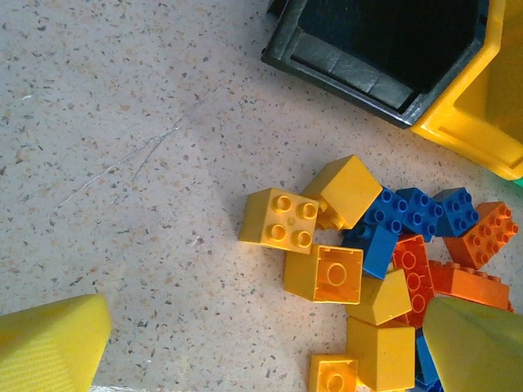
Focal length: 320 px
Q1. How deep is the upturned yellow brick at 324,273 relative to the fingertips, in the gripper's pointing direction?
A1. 74 millimetres.

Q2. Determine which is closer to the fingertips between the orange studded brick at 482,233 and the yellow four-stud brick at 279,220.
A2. The yellow four-stud brick.

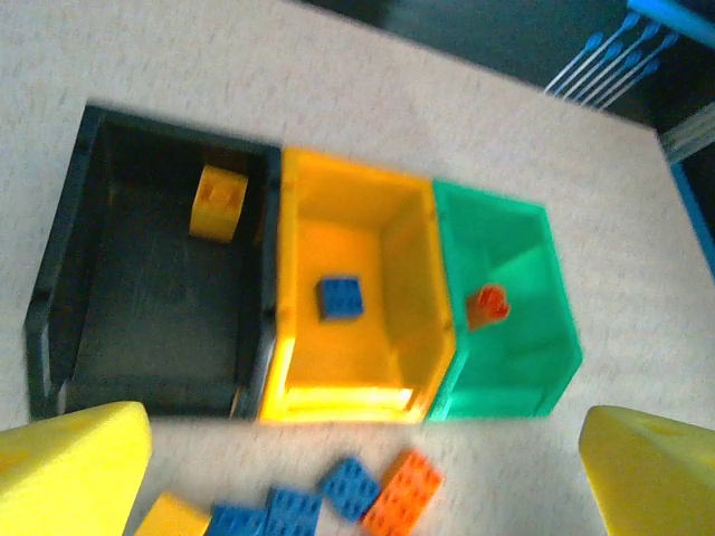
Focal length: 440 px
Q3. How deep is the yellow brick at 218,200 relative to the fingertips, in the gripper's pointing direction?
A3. 227 millimetres.

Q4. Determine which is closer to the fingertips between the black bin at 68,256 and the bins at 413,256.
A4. The black bin.

